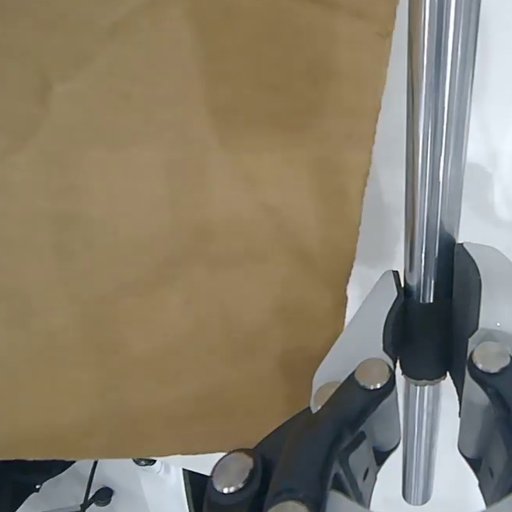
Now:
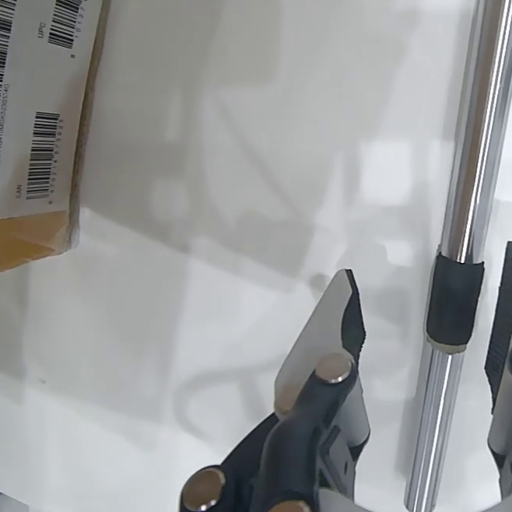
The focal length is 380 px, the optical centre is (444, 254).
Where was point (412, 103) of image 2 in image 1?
[394, 126]
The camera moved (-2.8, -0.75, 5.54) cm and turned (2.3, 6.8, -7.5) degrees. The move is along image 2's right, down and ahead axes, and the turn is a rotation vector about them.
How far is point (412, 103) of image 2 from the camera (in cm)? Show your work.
In image 1: (394, 126)
Lens distortion: small
With the camera's turn undone = (394, 126) rotated by (-2.3, -6.8, 7.5) degrees = (365, 132)
Disparity in x = 365 - 412 = -47 px
Pixels from centre = 365 - 444 = -79 px
Depth = (focal length * move right - pixels from centre * move ahead) / disparity = (380 * (-2.8) - (-79) * 5.54) / (-47) = (-1064 - (-437.66)) / (-47) = -626.34 / (-47) = 13.3 cm
